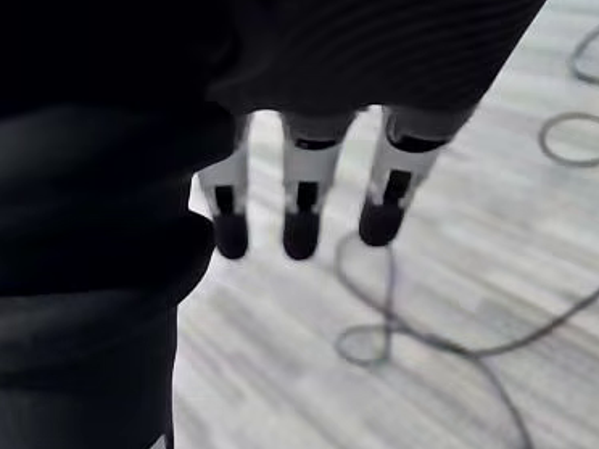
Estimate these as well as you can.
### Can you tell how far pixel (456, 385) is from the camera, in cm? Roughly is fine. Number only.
56

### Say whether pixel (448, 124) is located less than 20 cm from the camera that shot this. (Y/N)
Y

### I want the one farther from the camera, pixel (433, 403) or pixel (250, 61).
pixel (433, 403)

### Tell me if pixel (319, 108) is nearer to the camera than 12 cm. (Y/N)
Y

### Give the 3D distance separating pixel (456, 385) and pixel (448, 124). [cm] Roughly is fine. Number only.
52

